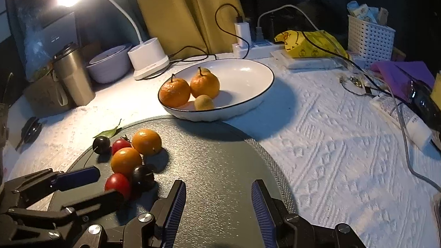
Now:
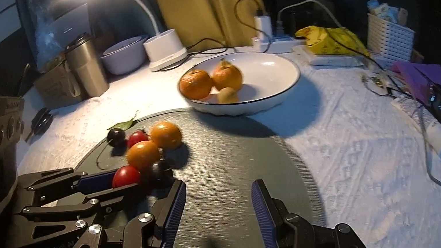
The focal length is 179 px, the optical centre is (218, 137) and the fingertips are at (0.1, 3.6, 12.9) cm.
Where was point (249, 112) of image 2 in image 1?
[224, 117]
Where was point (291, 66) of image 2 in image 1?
[267, 70]
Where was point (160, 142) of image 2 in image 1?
[141, 149]
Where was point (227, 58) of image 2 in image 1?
[205, 66]
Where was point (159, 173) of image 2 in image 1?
[140, 178]
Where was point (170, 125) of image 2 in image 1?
[150, 132]
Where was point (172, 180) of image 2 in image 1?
[152, 184]
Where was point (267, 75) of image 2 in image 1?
[244, 80]
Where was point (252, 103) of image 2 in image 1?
[227, 109]
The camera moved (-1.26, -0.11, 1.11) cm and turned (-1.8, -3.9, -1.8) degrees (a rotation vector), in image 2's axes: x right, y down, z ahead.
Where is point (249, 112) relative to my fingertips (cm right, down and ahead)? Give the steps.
In image 1: (224, 117)
Lens distortion: small
Corrected for the turn = (224, 117) rotated by (1.8, 3.9, 1.8) degrees = (237, 112)
Shift in x = 237 - 249 = -12 px
Pixels from centre = 237 - 218 = 19 px
Depth = (focal length × move right - pixels from centre × move ahead) / shift = (179 × (-1.26) - 19 × 1.11) / (-12) = (-225.54 - 21.09) / (-12) = -246.63 / (-12) = 20.6 cm
Right of the camera = (x - centre x) × depth / focal length = (249 - 218) × 20.6 / 179 = 3.6 cm
Down from the camera = (y - centre y) × depth / focal length = (112 - 137) × 20.6 / 179 = -2.9 cm
Offset = (right, down, depth) - fingertips = (3.6, -2.9, 20.6) - (0.1, 3.6, 12.9) = (3.5, -6.5, 7.7) cm
Would closing now pinch that exact spot? no
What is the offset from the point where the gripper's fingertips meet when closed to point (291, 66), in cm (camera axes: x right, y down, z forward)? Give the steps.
In image 1: (267, 70)
Lens distortion: too large to triangulate
Estimated depth ≈ 23.7 cm
Right of the camera ≈ 10.9 cm
Down from the camera ≈ -10.7 cm
Offset = (right, down, depth) - fingertips = (10.9, -10.7, 23.7) - (0.1, 3.6, 12.9) = (10.8, -14.3, 10.8) cm
Would closing now pinch that exact spot? no
